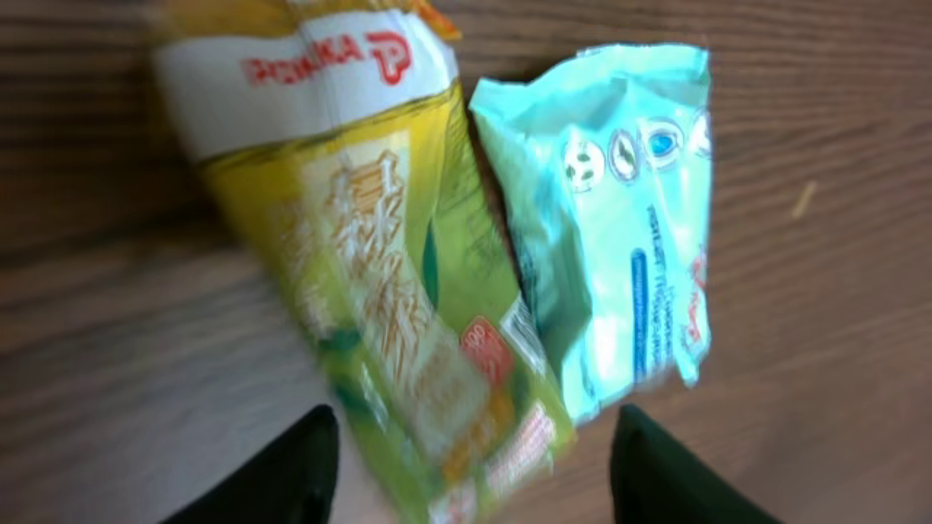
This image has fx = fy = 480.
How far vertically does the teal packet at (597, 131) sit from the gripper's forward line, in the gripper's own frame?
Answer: Up: 49 millimetres
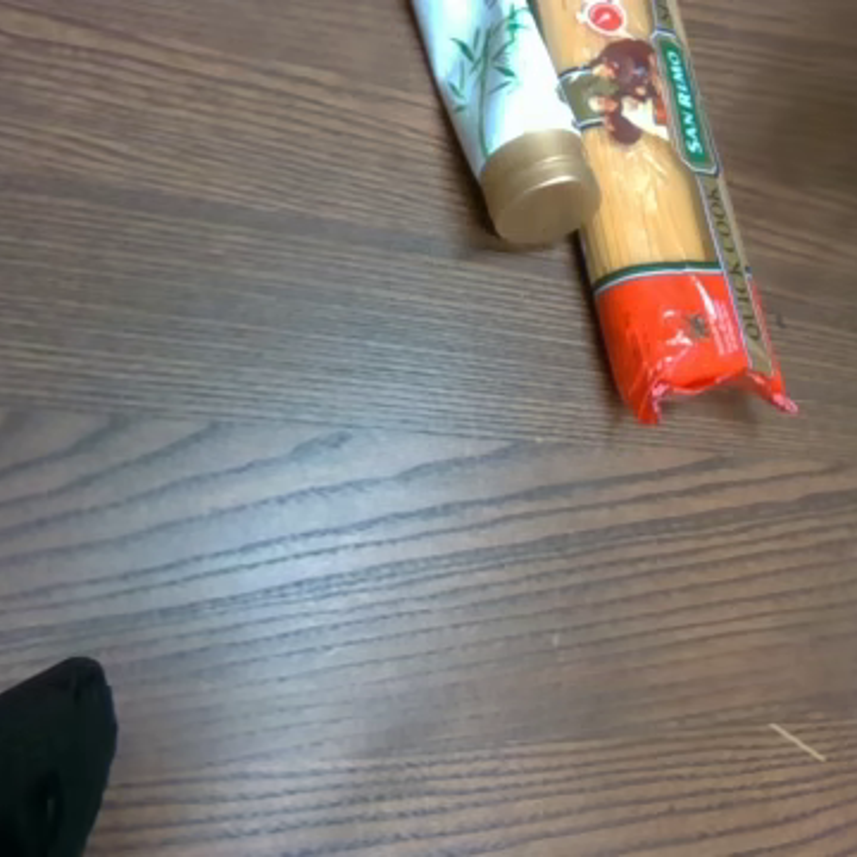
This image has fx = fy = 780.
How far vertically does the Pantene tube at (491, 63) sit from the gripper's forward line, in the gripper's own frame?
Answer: Up: 68 millimetres
